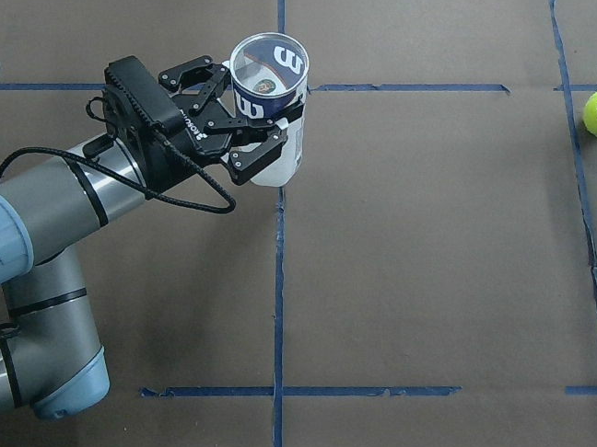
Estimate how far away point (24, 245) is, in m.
0.52
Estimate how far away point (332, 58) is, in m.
0.91
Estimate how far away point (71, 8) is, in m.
0.94
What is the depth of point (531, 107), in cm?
89.2
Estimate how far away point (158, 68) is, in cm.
90.4
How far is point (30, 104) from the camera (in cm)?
88.6
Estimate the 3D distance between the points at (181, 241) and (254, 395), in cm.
21.0
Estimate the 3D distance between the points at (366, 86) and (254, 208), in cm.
23.3
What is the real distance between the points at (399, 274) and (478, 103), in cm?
26.8
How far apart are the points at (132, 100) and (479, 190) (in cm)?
50.6
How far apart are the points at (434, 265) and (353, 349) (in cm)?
14.8
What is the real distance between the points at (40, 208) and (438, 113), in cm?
55.6
